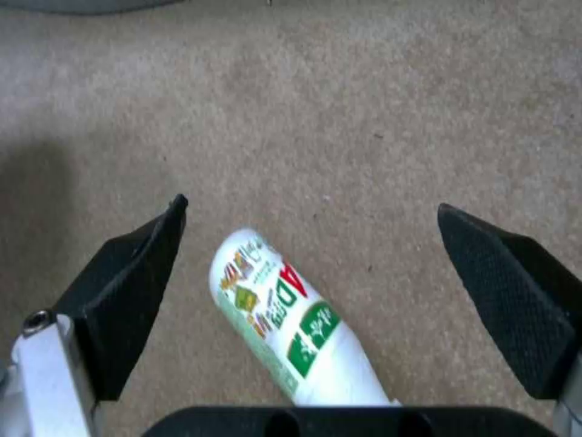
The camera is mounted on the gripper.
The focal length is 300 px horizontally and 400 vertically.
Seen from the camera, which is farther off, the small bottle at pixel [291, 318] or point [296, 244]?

point [296, 244]

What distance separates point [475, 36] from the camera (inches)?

12.7 inches

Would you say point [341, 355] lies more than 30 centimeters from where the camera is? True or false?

false

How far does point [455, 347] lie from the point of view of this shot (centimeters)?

20.3 centimeters

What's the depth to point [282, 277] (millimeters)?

187 millimeters

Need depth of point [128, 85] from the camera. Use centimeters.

35.9 centimeters

